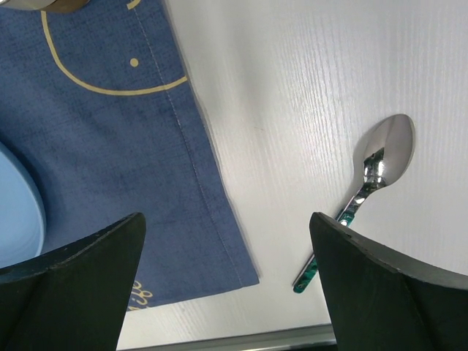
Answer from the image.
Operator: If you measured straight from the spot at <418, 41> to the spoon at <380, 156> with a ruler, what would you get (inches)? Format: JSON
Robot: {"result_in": 3.7}
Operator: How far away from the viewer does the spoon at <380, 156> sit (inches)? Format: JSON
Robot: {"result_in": 9.8}
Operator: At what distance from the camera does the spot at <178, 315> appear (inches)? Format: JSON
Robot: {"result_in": 14.0}
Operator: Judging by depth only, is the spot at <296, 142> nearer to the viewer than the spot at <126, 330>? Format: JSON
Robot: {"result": true}
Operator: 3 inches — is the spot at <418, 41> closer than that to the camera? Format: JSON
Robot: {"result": false}
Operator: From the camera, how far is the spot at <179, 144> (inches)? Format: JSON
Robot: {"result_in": 10.0}
